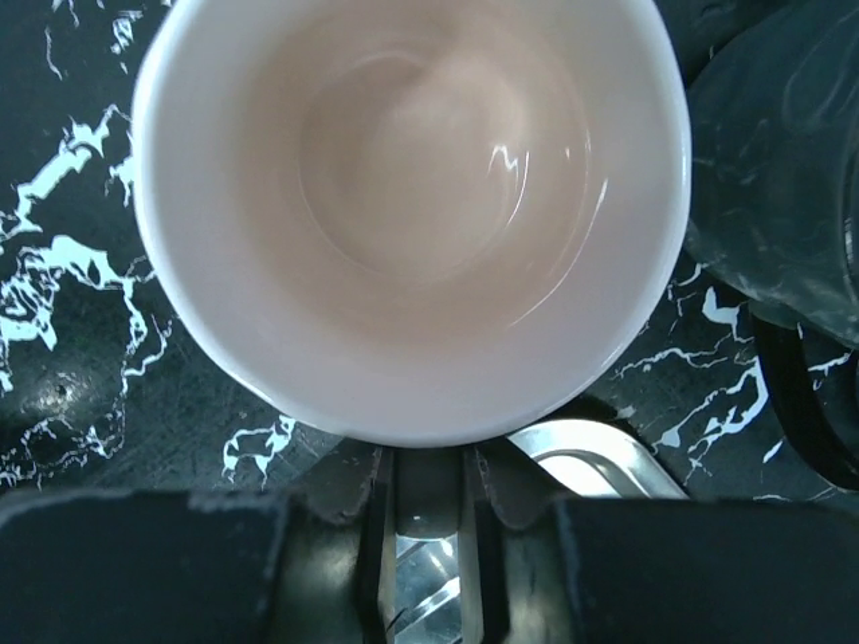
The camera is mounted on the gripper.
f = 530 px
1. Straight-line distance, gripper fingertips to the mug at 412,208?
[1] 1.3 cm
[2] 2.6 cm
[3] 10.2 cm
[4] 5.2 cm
4
